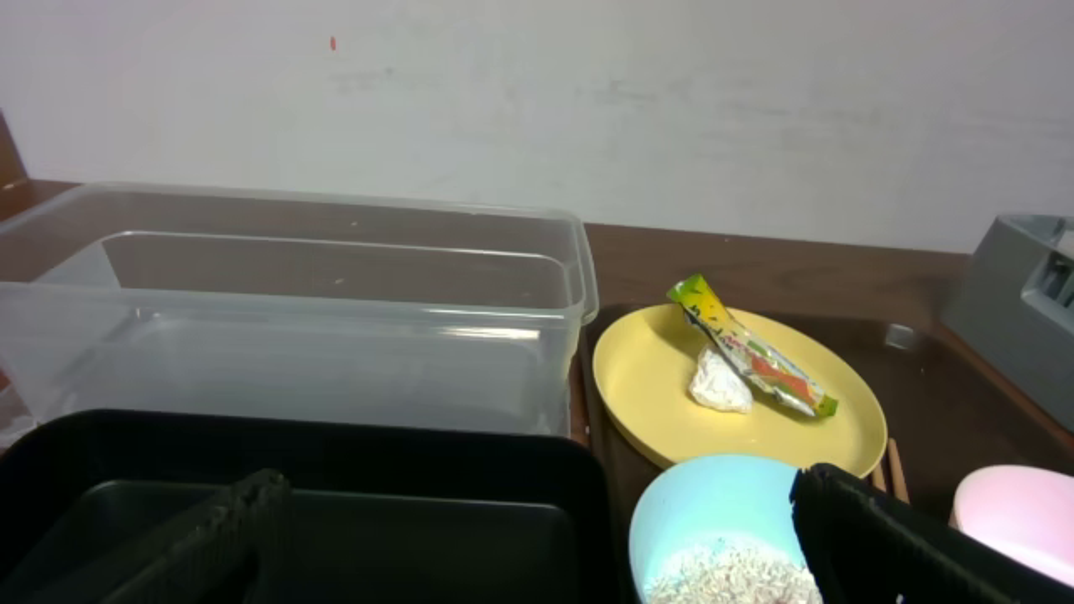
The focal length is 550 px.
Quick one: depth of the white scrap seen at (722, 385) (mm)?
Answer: 354
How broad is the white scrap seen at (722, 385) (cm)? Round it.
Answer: 4
